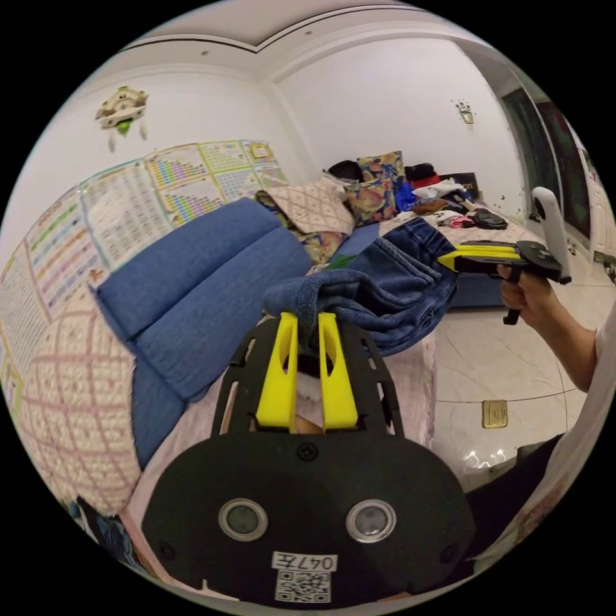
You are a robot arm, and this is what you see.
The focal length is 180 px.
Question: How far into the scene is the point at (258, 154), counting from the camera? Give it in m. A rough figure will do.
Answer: ~1.33 m.

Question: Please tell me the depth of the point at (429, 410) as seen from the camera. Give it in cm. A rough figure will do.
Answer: ~33 cm.

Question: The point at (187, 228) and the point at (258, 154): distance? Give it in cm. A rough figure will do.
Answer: ~134 cm.

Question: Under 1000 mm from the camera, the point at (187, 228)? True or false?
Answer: True.

